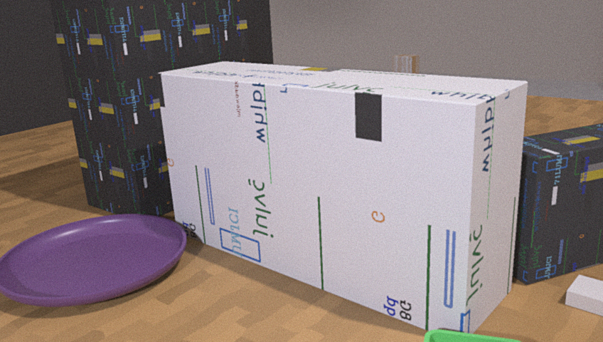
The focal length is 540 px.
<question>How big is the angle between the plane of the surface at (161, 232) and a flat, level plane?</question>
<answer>Roughly 33°.</answer>
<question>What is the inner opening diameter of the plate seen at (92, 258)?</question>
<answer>Roughly 0.13 m.</answer>
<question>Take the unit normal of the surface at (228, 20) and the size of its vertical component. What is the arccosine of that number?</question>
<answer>Roughly 90°.</answer>
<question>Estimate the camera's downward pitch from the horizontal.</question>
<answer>Roughly 18°.</answer>
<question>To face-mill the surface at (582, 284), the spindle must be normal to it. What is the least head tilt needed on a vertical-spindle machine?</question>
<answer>Roughly 0°.</answer>
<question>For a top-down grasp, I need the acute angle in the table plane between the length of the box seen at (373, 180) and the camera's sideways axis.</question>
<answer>Roughly 40°.</answer>
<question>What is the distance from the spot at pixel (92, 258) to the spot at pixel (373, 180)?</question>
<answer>Roughly 0.24 m.</answer>
